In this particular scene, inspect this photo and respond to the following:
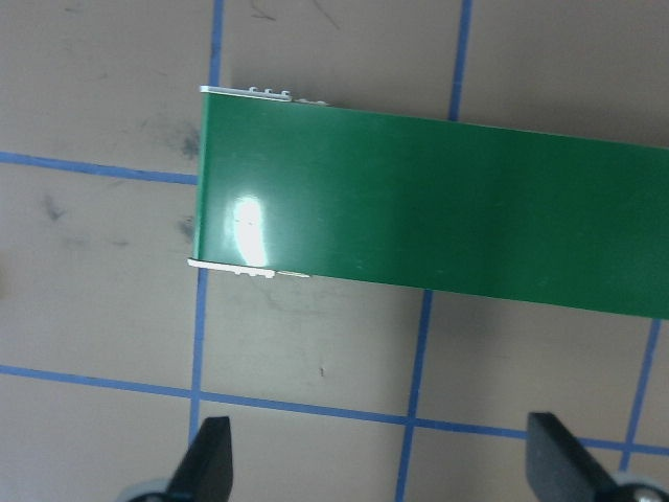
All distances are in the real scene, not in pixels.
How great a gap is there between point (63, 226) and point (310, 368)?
0.308 meters

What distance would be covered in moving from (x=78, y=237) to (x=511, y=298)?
0.448 m

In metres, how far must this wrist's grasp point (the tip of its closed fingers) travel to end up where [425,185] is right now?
0.299

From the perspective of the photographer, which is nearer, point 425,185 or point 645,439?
point 425,185

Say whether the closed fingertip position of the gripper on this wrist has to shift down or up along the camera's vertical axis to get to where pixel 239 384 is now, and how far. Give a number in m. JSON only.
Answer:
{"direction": "down", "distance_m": 0.091}

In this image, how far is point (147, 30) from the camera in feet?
1.585

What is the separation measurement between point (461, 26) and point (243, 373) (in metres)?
0.426

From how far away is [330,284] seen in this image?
516 millimetres

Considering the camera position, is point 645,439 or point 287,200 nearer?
point 287,200

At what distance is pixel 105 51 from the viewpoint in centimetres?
48.8

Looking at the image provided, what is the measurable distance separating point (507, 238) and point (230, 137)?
0.861 ft

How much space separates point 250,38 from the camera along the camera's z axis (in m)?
0.481

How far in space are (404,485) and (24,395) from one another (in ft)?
1.464

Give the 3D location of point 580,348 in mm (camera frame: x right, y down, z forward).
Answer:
(258, 105, 515)

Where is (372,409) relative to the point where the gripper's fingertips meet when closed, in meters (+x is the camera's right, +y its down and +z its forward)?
(0.025, 0.118, 0.376)

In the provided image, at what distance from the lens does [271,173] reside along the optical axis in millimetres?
432

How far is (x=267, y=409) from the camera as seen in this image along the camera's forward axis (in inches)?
21.33

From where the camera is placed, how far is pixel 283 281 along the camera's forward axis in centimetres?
51.8

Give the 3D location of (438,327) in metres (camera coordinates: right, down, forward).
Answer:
(0.106, 0.083, 0.518)

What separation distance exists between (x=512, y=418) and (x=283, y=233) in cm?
32.6

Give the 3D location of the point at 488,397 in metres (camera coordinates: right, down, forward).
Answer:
(0.163, 0.161, 0.528)

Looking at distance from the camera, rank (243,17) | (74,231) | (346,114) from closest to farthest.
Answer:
(346,114)
(243,17)
(74,231)

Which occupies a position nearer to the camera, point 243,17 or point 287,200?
point 287,200

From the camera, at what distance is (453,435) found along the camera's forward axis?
0.537 meters

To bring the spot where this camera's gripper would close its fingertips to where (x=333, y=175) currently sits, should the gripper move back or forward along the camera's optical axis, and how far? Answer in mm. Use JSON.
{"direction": "forward", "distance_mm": 270}

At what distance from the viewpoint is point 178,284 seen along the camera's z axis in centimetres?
52.3

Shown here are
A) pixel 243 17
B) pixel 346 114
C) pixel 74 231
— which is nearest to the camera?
pixel 346 114
